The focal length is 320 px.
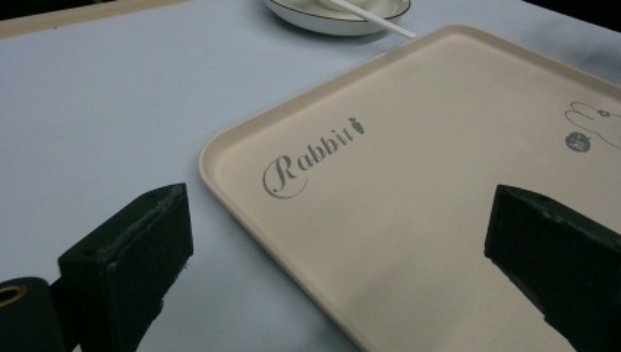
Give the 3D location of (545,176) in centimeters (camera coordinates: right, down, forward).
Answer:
(18.0, 0.0, 24.1)

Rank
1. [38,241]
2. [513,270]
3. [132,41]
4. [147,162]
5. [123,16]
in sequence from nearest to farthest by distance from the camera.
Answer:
[513,270], [38,241], [147,162], [132,41], [123,16]

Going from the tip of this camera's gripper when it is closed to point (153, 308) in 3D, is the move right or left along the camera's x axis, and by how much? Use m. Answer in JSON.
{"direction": "left", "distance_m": 0.044}

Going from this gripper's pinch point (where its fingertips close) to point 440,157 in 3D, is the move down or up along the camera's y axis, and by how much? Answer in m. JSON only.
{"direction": "up", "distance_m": 0.022}

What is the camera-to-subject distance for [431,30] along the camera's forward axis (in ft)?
1.343

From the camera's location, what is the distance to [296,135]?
24.8cm

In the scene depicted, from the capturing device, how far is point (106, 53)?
0.306m

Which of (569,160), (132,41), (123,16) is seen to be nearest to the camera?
(569,160)

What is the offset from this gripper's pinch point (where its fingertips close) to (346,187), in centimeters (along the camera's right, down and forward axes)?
(1.5, 0.0, 10.5)

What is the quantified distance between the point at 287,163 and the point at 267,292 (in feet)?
0.305

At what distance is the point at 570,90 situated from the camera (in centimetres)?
33.2

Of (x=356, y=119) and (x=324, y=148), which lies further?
(x=356, y=119)

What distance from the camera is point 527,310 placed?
0.172 meters

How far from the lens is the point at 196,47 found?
326 mm

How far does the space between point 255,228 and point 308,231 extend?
32mm

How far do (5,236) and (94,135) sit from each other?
0.282ft

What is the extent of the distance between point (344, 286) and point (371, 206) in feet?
0.194

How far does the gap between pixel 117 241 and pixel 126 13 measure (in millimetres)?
397

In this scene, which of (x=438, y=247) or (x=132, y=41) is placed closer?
(x=438, y=247)

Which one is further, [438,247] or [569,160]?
[569,160]

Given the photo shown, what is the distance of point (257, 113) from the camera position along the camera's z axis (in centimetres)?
26.7

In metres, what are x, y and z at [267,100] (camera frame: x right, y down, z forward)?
(-0.038, -0.066, 0.279)

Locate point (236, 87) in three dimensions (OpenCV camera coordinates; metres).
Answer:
(-0.067, -0.081, 0.288)

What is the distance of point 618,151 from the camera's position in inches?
10.61

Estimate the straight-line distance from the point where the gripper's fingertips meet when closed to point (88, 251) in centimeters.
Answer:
7.5

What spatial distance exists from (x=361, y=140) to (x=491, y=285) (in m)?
0.132

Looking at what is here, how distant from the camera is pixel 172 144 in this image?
23.4cm
